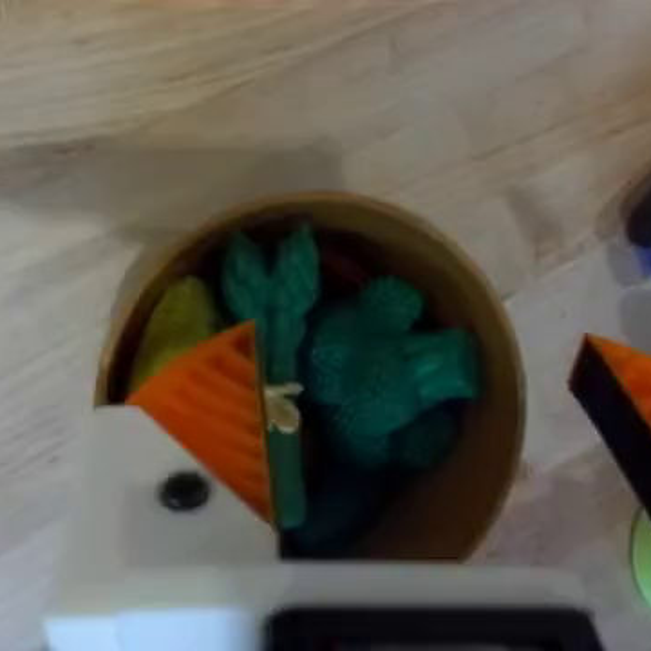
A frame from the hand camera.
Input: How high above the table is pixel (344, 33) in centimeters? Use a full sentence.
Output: Measured up from the table, pixel (344, 33) is at 0.0 cm.
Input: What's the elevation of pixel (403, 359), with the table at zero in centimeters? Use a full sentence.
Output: Measured up from the table, pixel (403, 359) is at 7.2 cm.
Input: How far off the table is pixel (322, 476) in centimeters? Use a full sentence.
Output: Measured up from the table, pixel (322, 476) is at 5.0 cm.
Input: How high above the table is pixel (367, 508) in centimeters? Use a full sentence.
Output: Pixel (367, 508) is 5.4 cm above the table.
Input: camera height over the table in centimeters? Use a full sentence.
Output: The camera is 29.2 cm above the table.
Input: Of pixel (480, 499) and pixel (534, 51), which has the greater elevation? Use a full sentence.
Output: The one that's higher is pixel (480, 499).
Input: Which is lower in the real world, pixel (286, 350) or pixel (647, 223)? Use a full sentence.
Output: Of pixel (286, 350) and pixel (647, 223), pixel (647, 223) is lower.
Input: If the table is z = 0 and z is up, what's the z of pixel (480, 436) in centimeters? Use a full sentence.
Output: Relative to the table, the height of pixel (480, 436) is 7.1 cm.
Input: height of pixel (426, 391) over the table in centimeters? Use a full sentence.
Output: Pixel (426, 391) is 7.3 cm above the table.
